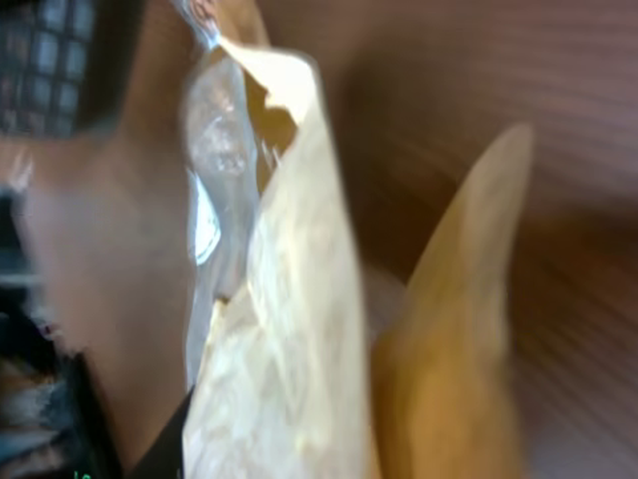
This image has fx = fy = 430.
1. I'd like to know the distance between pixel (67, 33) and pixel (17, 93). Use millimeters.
About 66 millimeters, straight-line.
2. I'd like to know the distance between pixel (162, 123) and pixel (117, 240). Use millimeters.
About 121 millimeters, straight-line.
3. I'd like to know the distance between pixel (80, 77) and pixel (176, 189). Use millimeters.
About 161 millimeters, straight-line.
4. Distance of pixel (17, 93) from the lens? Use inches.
About 13.5 inches from the camera.
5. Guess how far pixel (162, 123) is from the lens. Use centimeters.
That's 33.9 centimeters.
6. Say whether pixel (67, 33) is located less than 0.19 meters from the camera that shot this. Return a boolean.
false
